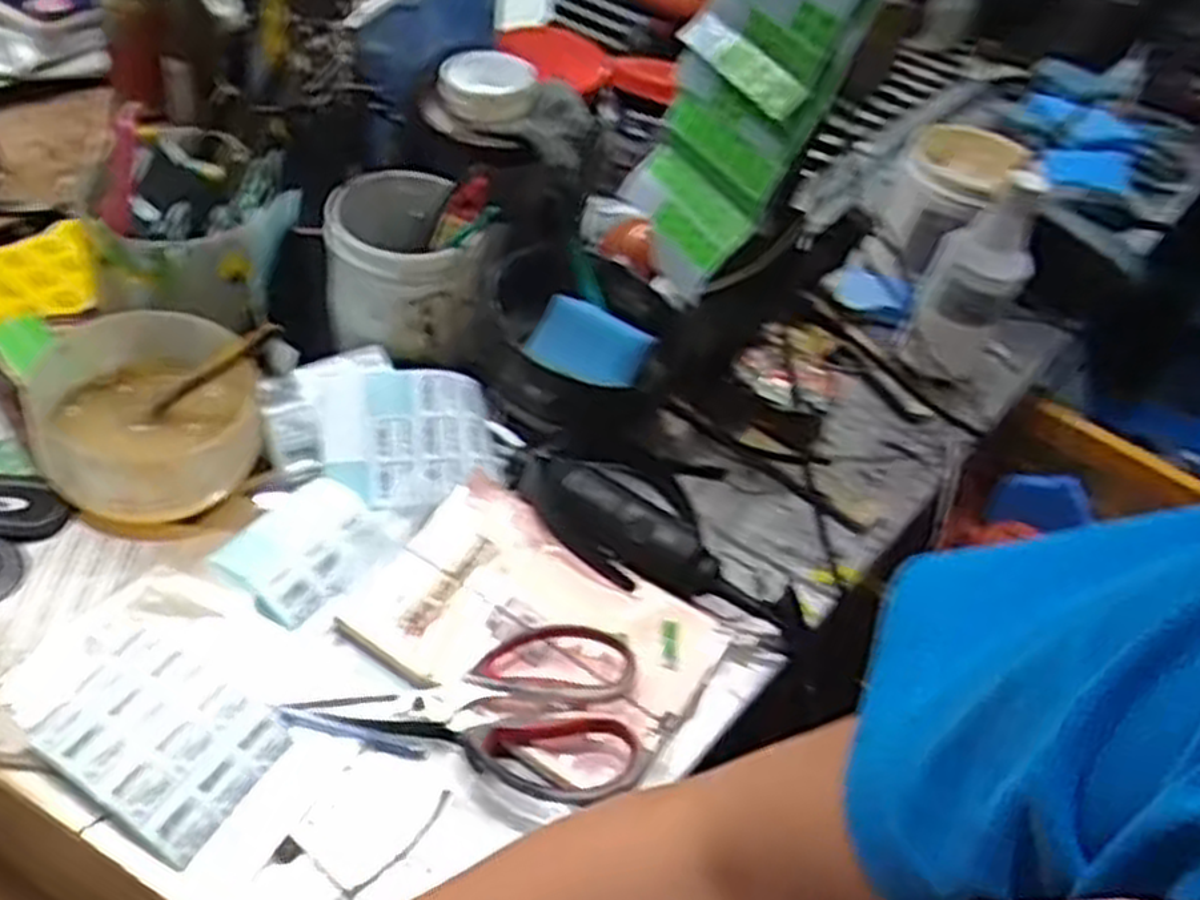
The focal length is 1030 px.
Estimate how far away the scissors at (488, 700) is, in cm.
61.8
